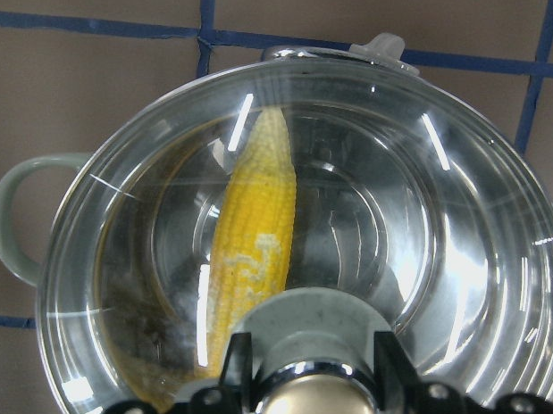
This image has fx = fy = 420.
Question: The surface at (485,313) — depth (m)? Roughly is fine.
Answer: about 0.22 m

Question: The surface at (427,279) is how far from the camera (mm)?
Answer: about 271 mm

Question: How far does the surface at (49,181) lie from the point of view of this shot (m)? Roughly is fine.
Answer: about 0.32 m

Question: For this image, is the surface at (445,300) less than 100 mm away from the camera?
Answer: no

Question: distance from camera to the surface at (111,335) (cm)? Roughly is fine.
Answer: about 22 cm

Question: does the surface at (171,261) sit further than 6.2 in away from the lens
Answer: yes

